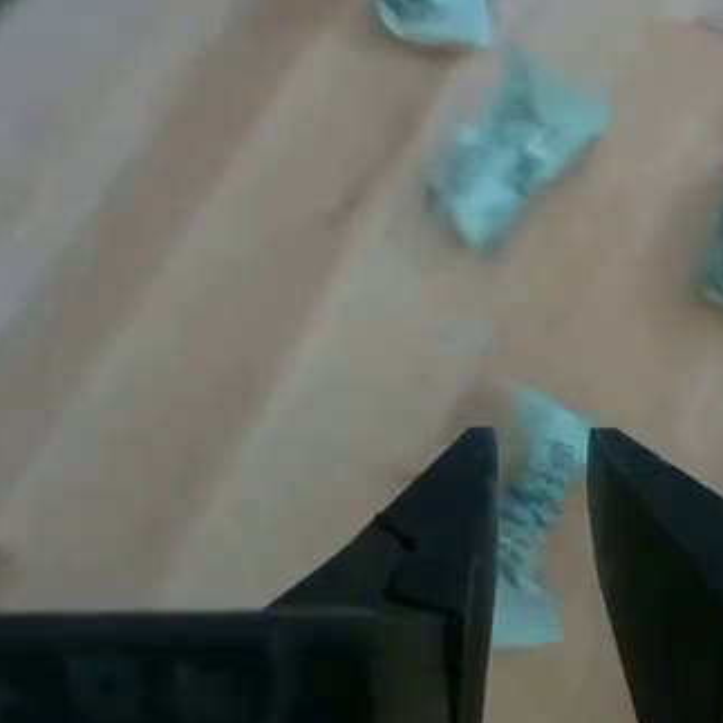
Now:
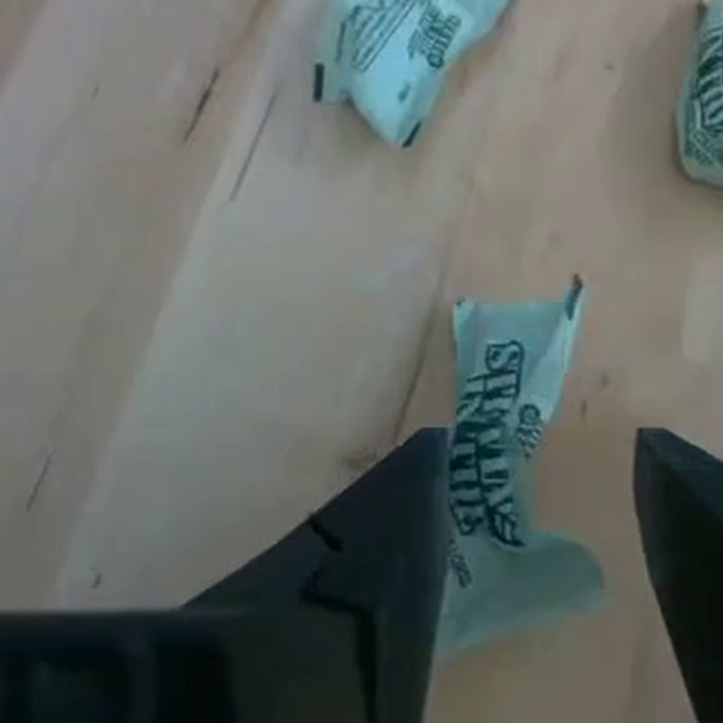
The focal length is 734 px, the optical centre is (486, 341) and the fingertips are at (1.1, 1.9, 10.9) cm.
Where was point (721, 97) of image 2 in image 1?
out of view
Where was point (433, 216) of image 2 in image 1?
[495, 310]
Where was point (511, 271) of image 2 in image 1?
[550, 359]
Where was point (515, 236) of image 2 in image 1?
[557, 334]
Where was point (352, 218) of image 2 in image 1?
[438, 303]
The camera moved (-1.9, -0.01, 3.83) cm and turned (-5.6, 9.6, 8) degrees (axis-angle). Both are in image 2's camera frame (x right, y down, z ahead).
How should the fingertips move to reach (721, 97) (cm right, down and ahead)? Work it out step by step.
In image 1: out of view, so can't triangulate
Depth ~ 13.4 cm
Right of the camera = (x - centre x) * depth / focal length = (721 - 486) * 13.4 / 734 = 4.3 cm
Down from the camera = (y - centre y) * depth / focal length = (97 - 341) * 13.4 / 734 = -4.5 cm
From the fingertips = (right, down, depth) - fingertips = (4.3, -4.5, 13.4) - (1.1, 1.9, 10.9) = (3.2, -6.4, 2.5) cm
Between the fingers? no
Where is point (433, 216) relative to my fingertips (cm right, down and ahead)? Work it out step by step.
In image 1: (495, 310)
Lens distortion: small
Corrected for the turn = (495, 310) rotated by (5.6, -9.6, -8) degrees = (361, 245)
Parallax in x = 361 - 433 = -72 px
Pixels from centre = 361 - 486 = -125 px
Depth = (focal length * move right - pixels from centre * move ahead) / parallax = (734 * (-1.9) - (-125) * 3.83) / (-72) = (-1394.6 - (-478.75)) / (-72) = -915.85 / (-72) = 12.7 cm
Right of the camera = (x - centre x) * depth / focal length = (433 - 486) * 12.7 / 734 = -0.9 cm
Down from the camera = (y - centre y) * depth / focal length = (216 - 341) * 12.7 / 734 = -2.2 cm
From the fingertips = (right, down, depth) - fingertips = (-0.9, -2.2, 12.7) - (1.1, 1.9, 10.9) = (-2.0, -4.1, 1.8) cm
Between the fingers? no
